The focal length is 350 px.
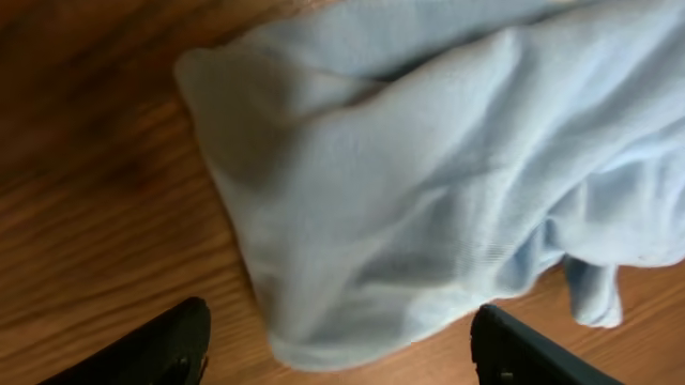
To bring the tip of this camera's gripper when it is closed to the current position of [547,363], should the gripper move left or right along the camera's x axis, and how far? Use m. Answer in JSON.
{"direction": "right", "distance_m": 0.038}

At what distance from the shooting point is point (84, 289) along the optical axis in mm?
127

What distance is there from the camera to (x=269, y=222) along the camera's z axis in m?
0.110

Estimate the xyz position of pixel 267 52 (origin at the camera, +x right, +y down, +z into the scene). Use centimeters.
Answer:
(-2.3, -4.3, 10.5)

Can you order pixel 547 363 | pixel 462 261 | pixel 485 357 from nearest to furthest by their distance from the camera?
pixel 547 363 < pixel 485 357 < pixel 462 261

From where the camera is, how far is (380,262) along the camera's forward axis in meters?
0.117

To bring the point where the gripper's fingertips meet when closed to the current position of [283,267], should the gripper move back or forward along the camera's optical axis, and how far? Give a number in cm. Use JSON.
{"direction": "forward", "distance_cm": 2.1}

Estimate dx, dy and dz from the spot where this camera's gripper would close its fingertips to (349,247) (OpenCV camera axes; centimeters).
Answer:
(0.3, -1.6, 1.9)

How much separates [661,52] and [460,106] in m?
0.065

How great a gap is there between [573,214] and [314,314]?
97 mm

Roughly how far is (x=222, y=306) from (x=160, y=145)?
72 mm

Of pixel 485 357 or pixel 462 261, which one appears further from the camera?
pixel 462 261

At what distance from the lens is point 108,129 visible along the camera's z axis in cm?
10.6

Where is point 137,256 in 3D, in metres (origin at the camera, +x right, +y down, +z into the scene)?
(-0.075, 0.023, 0.126)

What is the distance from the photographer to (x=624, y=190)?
0.128m

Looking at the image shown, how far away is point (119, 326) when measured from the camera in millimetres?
137

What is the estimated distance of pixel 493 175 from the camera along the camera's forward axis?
0.104m

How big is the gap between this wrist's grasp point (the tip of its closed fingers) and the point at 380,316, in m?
0.034

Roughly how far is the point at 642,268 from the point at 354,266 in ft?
0.677

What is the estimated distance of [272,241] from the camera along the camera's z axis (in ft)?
0.370

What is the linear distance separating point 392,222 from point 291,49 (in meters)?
0.063

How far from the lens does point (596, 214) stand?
0.405 feet

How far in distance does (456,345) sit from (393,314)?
0.100 meters

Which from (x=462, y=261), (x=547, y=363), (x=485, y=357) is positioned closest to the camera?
(x=547, y=363)

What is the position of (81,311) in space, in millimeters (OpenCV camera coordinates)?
(-99, 45, 130)

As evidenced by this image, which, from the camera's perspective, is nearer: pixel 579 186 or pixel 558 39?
pixel 558 39

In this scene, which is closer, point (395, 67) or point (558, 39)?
point (558, 39)
